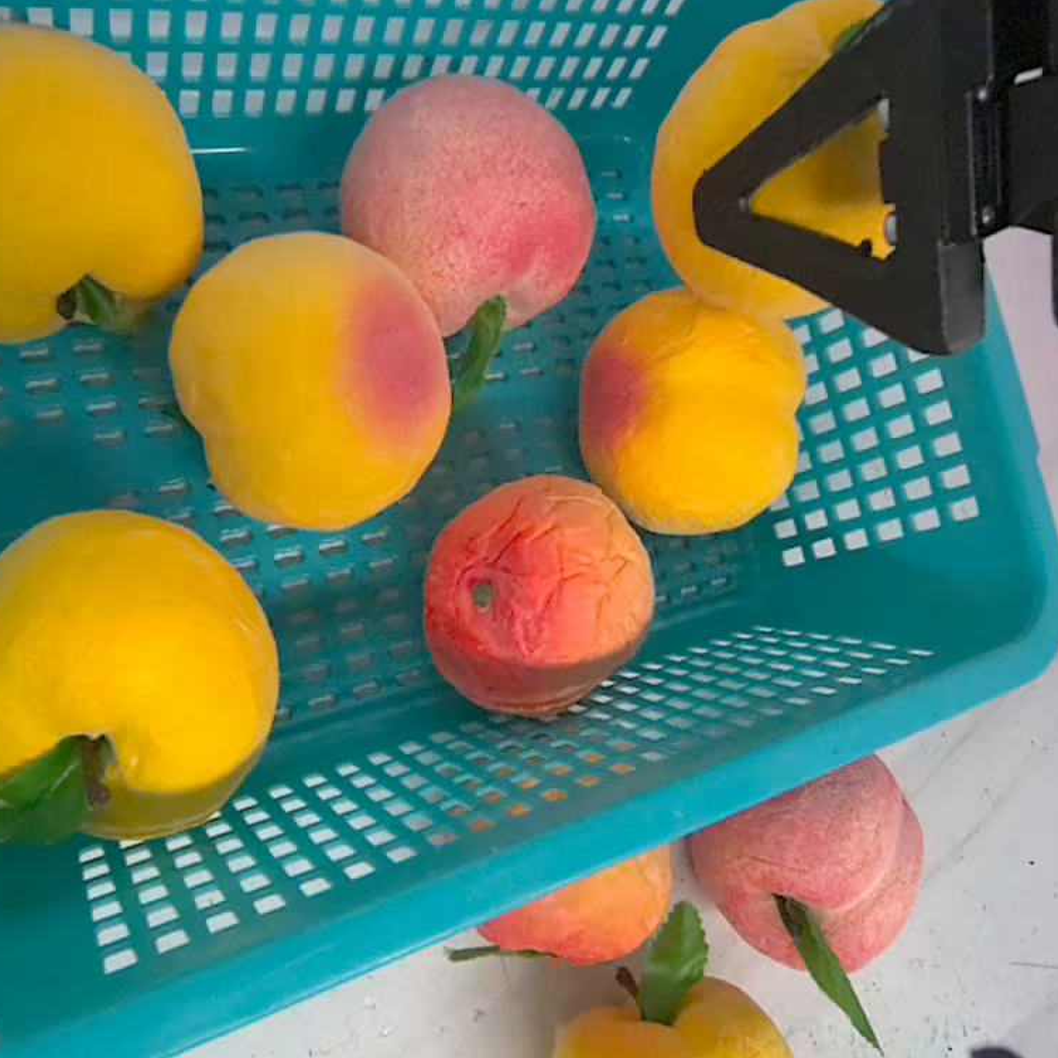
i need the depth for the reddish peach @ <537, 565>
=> 26.6 centimetres
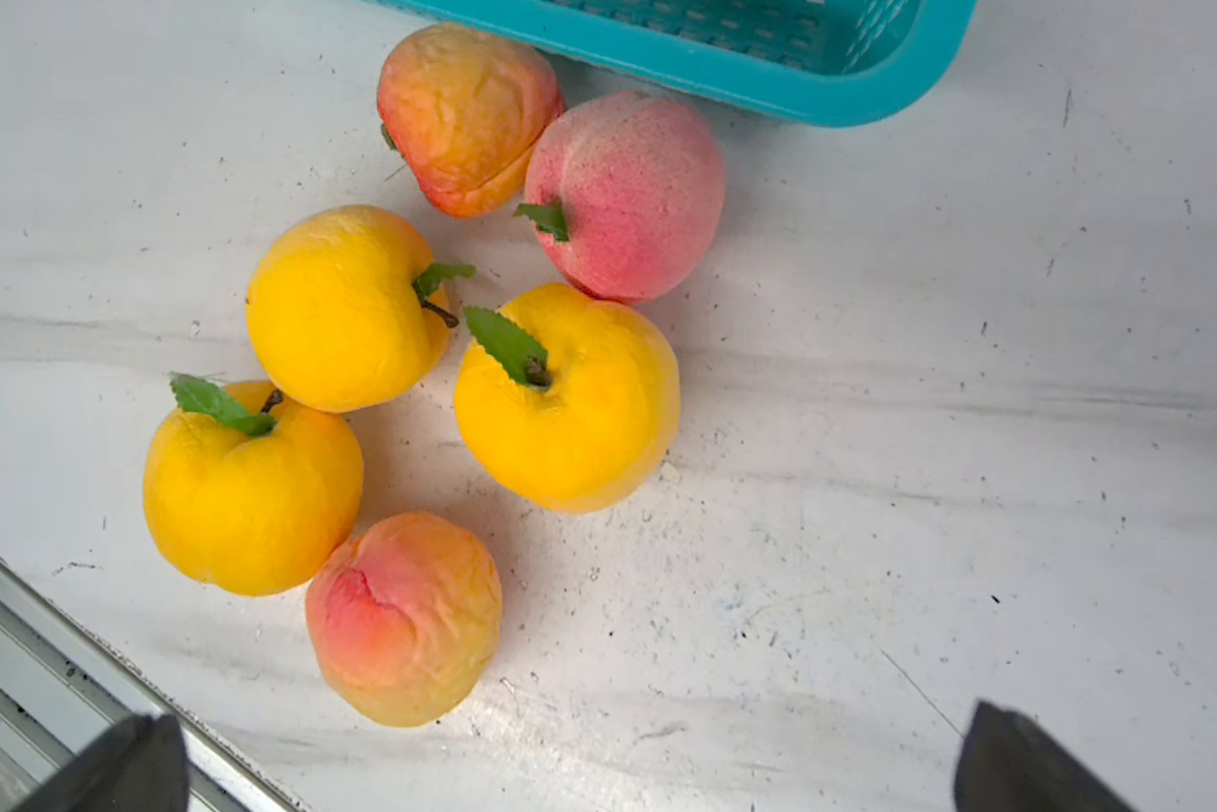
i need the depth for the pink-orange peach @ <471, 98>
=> 30.5 centimetres
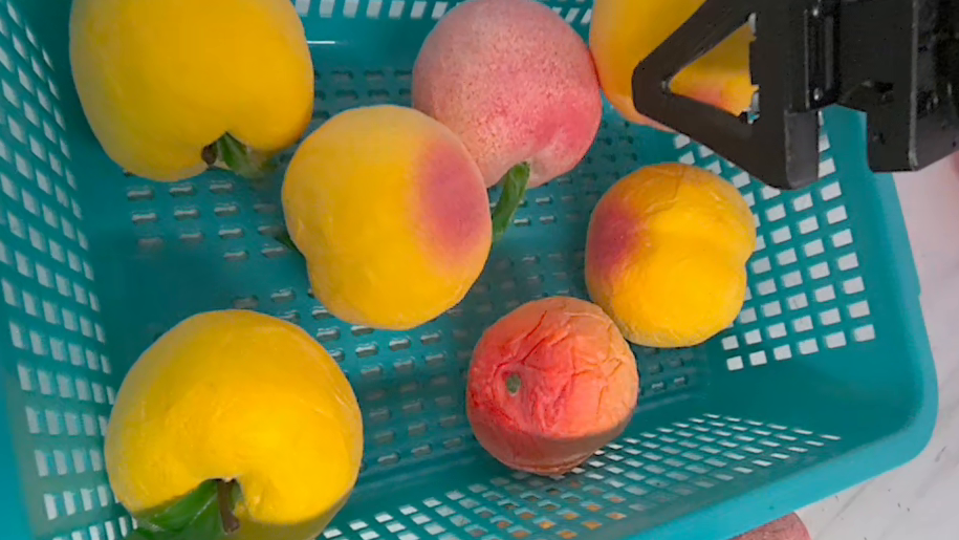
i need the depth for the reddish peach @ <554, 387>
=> 26.6 centimetres
